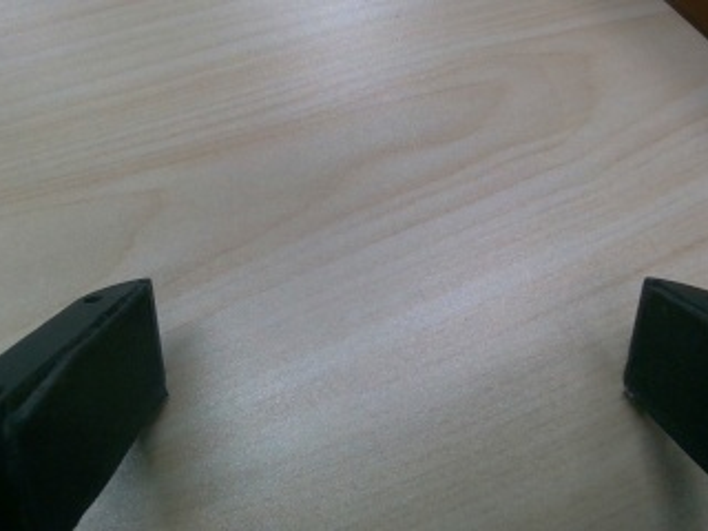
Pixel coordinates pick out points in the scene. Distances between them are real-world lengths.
| Euclidean distance point (622, 140) to point (498, 315) | 6.7cm. |
| depth reading for point (366, 339) | 10.7cm. |
| point (240, 507) / point (366, 339) distance | 4.2cm. |
| range offset point (622, 140) behind point (386, 273) | 2.2cm. |
